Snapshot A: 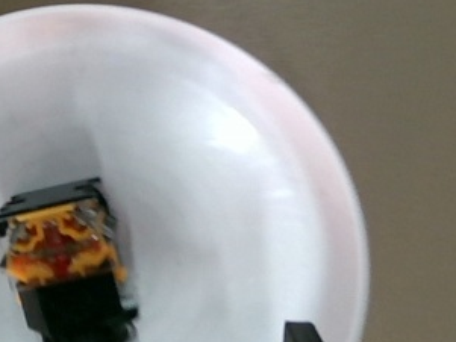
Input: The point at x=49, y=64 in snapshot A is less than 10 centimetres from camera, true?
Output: nope
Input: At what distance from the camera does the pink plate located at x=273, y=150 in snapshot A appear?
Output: 20.3 centimetres
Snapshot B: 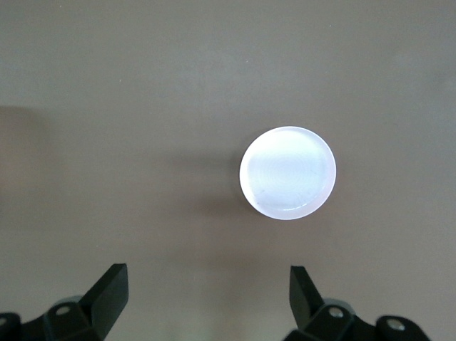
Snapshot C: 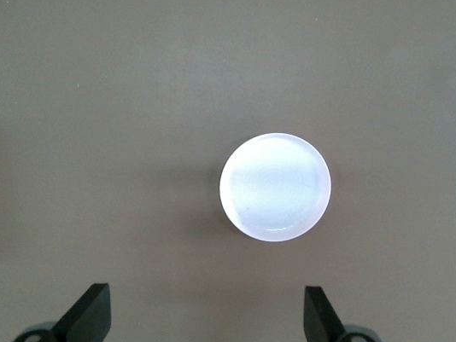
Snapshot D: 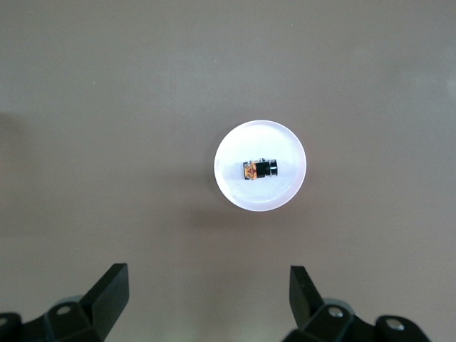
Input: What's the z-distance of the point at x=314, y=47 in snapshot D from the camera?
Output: 53.8 centimetres
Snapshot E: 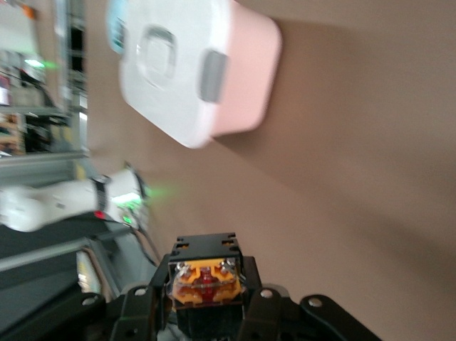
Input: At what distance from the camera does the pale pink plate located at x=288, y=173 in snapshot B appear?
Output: 54.7 centimetres
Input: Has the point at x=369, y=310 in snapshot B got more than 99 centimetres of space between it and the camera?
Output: nope
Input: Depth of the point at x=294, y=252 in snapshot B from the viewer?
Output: 58.4 centimetres
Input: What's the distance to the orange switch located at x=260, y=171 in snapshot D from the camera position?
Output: 54.3 centimetres
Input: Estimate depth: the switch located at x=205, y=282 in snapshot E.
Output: 12.4 centimetres
